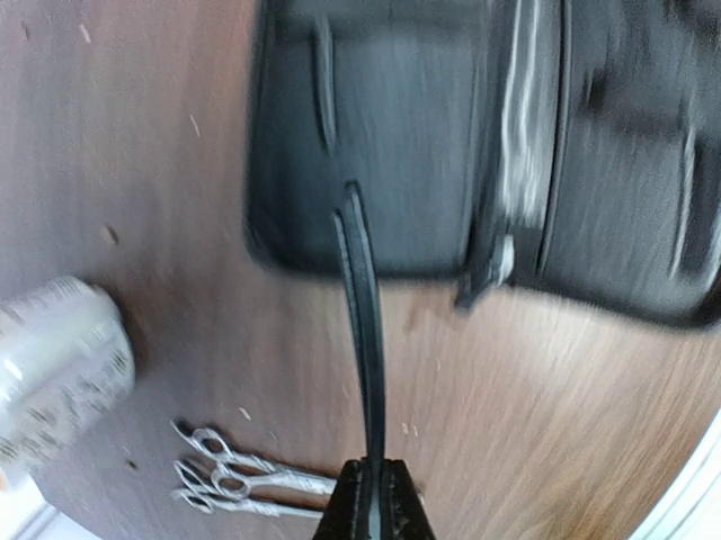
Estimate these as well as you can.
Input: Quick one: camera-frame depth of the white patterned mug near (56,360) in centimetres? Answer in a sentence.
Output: The depth is 14.7 cm.
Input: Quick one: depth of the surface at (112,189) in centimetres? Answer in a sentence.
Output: The depth is 17.7 cm.
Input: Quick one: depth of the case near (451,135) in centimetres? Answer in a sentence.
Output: The depth is 13.4 cm.
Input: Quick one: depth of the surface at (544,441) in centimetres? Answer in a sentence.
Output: The depth is 18.1 cm.
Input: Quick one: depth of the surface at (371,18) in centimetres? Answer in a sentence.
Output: The depth is 11.8 cm.
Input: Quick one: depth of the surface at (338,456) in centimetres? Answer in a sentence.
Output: The depth is 20.6 cm.
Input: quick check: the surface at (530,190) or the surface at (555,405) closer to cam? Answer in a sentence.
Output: Pretty sure it's the surface at (530,190).
